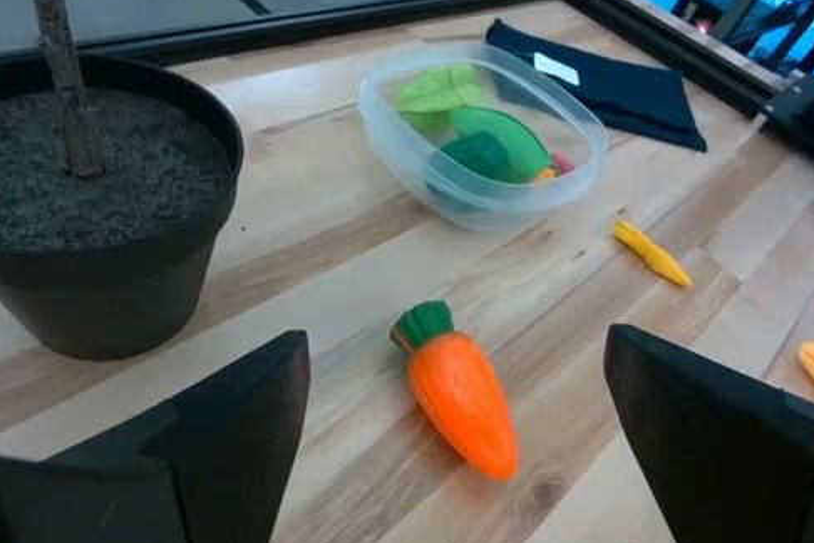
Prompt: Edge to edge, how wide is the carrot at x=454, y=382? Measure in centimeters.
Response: That'd be about 3.8 centimeters.

